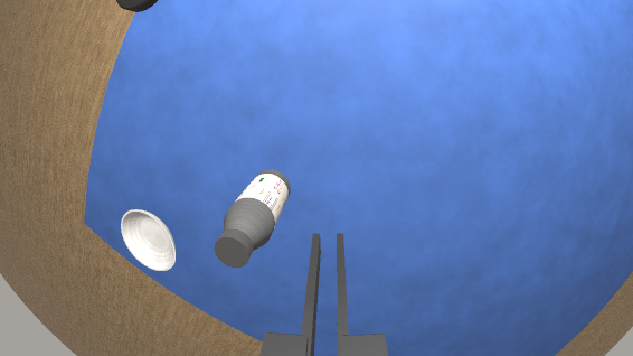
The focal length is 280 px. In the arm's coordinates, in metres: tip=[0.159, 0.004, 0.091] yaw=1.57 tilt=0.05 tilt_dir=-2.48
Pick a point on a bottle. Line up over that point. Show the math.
Bottle: pixel (252, 218)
Going straight down, the gripper lands at: (336, 150)
Gap right in the image ~ -0.070 m
Gap up in the image ~ -0.031 m
Image right, in the arm's axes = (cos(yaw), sin(yaw)) = (cos(1.57), sin(1.57)) = (0.001, 1.000)
Image up, in the arm's axes = (-sin(yaw), cos(yaw)) = (-1.000, 0.001)
Move = gap right * image right + gap up * image up = -0.070 * (0.001, 1.000) + (-0.031) * (-1.000, 0.001) = (0.031, -0.070) m
Goal = tip + move = (0.159, 0.004) + (0.031, -0.070) = (0.190, -0.066) m
Distance to move = sqrt(0.031**2 + (-0.070)**2) = 0.077 m
Lined up before moving (within 0.02 m)? 0.077 >= 0.02, so no
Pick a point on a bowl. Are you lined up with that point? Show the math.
Bowl: pixel (148, 240)
Going straight down, the gripper lands at: (336, 150)
Gap right in the image ~ -0.306 m
Gap up in the image ~ -0.141 m
Image right, in the arm's axes = (cos(yaw), sin(yaw)) = (cos(1.57), sin(1.57)) = (0.001, 1.000)
Image up, in the arm's axes = (-sin(yaw), cos(yaw)) = (-1.000, 0.001)
Move = gap right * image right + gap up * image up = -0.306 * (0.001, 1.000) + (-0.141) * (-1.000, 0.001) = (0.141, -0.306) m
Goal = tip + move = (0.159, 0.004) + (0.141, -0.306) = (0.300, -0.302) m
Distance to move = sqrt(0.141**2 + (-0.306)**2) = 0.337 m
Lined up (within 0.02 m)? 0.337 >= 0.02, so no
